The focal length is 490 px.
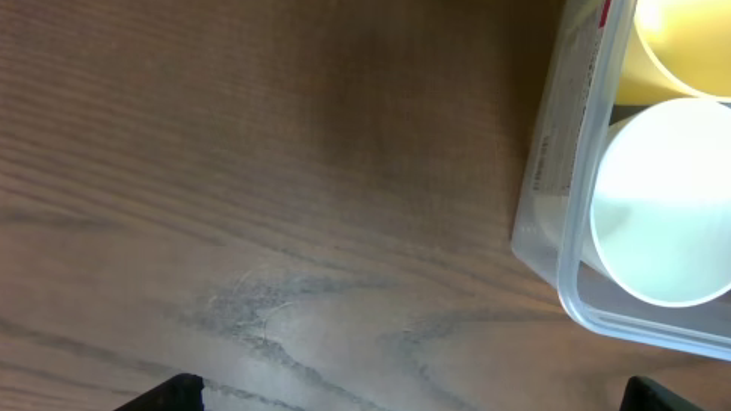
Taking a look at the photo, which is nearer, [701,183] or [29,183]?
[701,183]

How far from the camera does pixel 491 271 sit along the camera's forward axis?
26.2cm

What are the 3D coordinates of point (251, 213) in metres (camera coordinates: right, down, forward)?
(-0.058, 0.005, 0.258)

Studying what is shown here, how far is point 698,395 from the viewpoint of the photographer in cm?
26.9

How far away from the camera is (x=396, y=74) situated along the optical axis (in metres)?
0.257

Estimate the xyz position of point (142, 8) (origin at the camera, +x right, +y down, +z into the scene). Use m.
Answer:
(-0.107, -0.095, 0.252)

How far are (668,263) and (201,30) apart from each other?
0.235m

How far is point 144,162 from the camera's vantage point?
10.05 inches

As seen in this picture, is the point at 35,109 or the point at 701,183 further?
the point at 35,109

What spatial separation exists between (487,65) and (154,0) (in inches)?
6.59

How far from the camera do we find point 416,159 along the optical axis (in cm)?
25.9

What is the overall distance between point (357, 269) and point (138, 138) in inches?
5.00

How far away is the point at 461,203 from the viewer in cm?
26.0

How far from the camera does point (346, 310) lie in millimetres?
262

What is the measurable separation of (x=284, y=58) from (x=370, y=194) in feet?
0.264

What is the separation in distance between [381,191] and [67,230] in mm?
158

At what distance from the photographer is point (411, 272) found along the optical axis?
261 millimetres

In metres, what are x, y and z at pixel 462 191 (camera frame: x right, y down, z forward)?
(0.052, -0.007, 0.260)

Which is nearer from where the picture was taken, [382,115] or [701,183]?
[701,183]

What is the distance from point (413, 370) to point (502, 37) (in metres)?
0.184

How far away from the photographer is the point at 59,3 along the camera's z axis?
0.251 m
